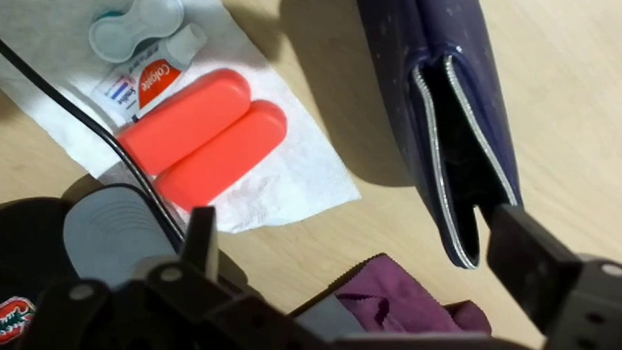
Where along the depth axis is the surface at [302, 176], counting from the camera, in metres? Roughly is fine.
roughly 0.39 metres
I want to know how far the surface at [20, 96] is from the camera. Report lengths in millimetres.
roughly 350 millimetres
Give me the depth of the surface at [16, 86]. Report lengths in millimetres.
roughly 344 millimetres
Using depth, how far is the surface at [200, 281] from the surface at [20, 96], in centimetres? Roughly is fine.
roughly 31 centimetres
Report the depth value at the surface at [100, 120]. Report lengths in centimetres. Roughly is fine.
roughly 36 centimetres
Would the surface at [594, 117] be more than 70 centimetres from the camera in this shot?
no
